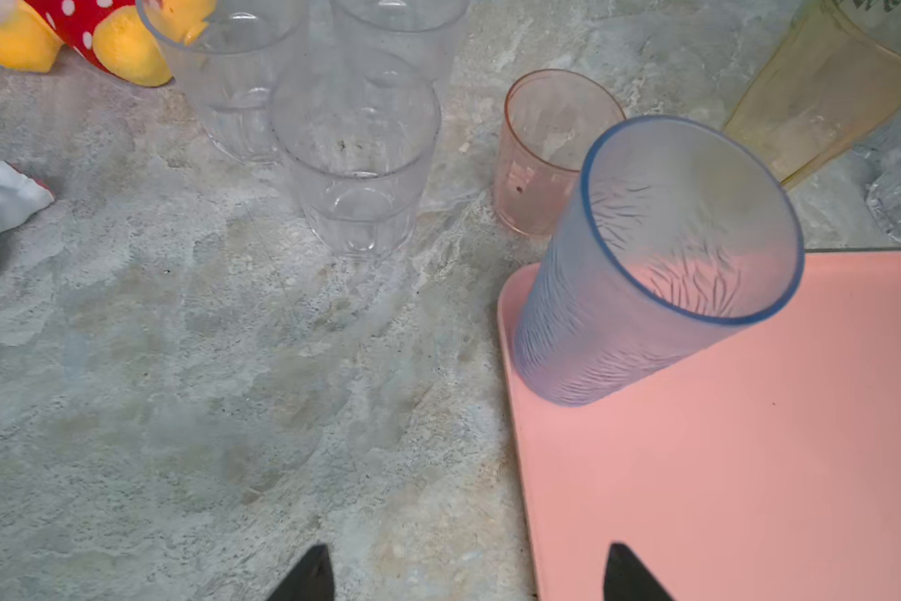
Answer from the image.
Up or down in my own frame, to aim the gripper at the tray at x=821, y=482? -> down
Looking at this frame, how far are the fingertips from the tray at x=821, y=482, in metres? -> 0.287
